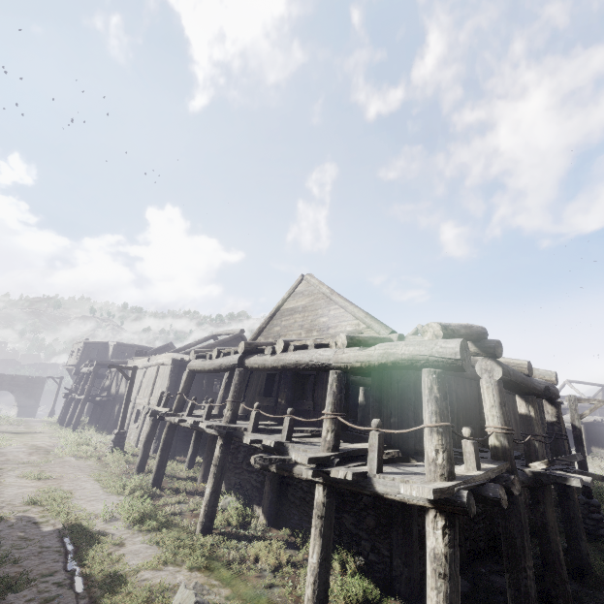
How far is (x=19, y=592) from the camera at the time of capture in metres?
5.40

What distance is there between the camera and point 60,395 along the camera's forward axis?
69498 millimetres

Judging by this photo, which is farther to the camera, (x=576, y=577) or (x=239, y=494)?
(x=239, y=494)

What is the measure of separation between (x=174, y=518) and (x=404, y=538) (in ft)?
23.1

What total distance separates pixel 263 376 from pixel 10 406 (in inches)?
3395

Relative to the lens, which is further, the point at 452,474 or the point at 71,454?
the point at 71,454

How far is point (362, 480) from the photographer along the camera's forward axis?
5.54 m

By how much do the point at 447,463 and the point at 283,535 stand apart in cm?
667

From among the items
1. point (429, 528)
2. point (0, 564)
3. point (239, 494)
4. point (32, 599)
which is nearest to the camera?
point (429, 528)

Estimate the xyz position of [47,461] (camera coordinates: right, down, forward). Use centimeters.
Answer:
(-1124, 715, 1359)

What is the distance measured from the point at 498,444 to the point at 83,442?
21851 mm

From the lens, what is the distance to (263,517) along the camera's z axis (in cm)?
961

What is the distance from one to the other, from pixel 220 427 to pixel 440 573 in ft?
20.7

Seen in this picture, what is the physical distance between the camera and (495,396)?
261 inches

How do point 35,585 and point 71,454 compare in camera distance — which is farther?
point 71,454

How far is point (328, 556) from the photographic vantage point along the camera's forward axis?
5.84m

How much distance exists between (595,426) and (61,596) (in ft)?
138

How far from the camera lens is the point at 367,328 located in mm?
9880

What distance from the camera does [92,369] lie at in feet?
81.4

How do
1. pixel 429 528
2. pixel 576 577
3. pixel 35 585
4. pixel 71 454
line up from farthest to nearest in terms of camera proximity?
pixel 71 454 > pixel 576 577 > pixel 35 585 > pixel 429 528

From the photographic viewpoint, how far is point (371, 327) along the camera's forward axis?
9724 millimetres

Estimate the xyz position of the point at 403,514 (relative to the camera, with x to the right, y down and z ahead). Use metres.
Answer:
(2.31, 4.85, 6.93)

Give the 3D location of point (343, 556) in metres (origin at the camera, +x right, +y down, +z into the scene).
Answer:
(1.07, 6.54, 7.78)
